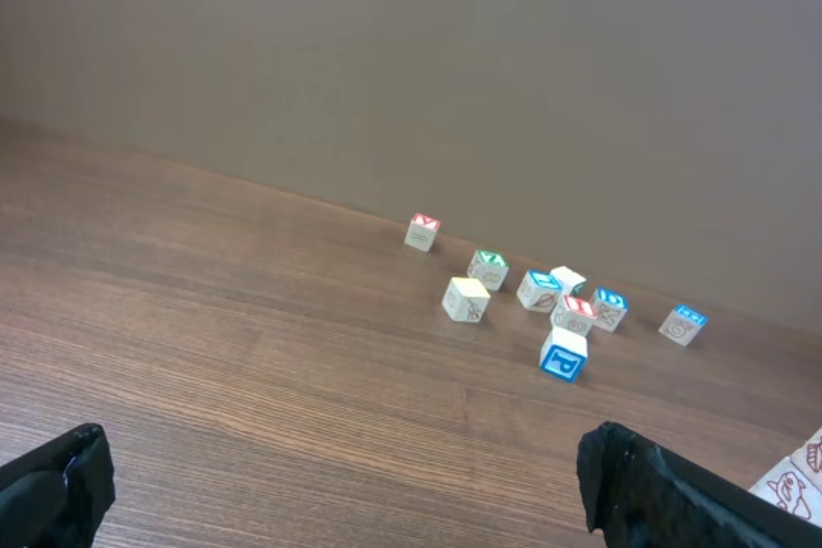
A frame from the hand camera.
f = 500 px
- Along the gripper's pointing direction, how far is the fingertip plane from the pale cube at column 466, row 296? [mm]
= 329
- How far left/right must the TCP travel to sit in line with the pale cube at column 466, row 296? [mm] Count right as positive.
= +101
